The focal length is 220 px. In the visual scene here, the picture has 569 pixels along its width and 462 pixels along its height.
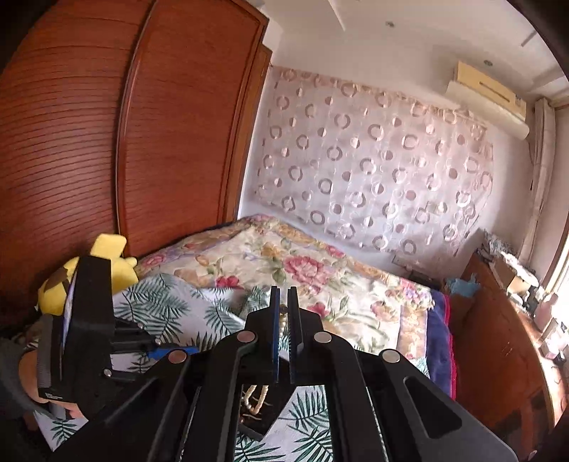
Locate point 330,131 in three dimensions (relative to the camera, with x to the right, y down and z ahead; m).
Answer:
(0.424, -0.987, 1.789)

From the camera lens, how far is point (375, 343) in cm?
75.5

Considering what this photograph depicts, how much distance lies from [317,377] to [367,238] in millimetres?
2045

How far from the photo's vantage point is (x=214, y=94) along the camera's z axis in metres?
0.90

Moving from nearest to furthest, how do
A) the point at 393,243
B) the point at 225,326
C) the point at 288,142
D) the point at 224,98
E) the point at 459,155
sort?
the point at 225,326 < the point at 224,98 < the point at 459,155 < the point at 393,243 < the point at 288,142

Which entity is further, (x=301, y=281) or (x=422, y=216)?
(x=422, y=216)

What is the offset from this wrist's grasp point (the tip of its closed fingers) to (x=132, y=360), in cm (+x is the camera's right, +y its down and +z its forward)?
(-25.5, 16.7, 13.3)

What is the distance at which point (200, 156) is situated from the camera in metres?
1.04

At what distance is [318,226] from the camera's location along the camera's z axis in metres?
2.15

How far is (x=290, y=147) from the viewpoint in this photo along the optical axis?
200.8cm

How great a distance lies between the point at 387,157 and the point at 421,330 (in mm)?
1417

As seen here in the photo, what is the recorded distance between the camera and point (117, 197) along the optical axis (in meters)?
0.69

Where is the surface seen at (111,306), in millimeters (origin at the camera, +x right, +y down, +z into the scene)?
(-103, 40, 96)

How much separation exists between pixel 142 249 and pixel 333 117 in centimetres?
182.2

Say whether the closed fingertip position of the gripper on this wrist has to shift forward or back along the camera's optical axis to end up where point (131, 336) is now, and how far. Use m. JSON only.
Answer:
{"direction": "forward", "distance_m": 0.037}

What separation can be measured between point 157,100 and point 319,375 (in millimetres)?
1007

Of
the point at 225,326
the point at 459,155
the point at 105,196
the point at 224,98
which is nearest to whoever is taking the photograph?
the point at 225,326

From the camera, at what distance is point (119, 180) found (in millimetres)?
671

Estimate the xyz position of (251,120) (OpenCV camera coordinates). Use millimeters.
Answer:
(-322, -1216, 1985)

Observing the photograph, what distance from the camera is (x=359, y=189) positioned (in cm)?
185.6

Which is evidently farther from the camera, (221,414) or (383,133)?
(383,133)

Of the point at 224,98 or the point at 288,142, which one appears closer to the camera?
the point at 224,98

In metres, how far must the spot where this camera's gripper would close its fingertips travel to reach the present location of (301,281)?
0.93

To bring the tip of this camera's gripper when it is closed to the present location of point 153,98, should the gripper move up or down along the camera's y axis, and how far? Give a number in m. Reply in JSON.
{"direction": "up", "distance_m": 0.608}

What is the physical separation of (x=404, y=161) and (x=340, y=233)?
91.4cm

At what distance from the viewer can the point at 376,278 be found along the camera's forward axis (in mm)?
1201

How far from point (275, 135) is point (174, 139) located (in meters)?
1.39
